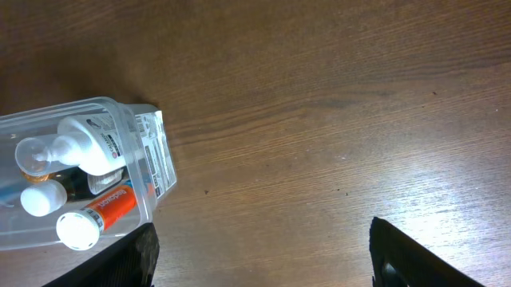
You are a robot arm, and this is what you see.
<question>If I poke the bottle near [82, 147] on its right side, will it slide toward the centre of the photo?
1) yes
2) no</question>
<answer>2</answer>
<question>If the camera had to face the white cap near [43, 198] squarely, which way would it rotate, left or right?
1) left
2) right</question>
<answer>1</answer>
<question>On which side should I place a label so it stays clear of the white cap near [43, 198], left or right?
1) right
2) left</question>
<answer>1</answer>
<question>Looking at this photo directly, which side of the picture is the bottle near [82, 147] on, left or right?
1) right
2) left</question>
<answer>2</answer>
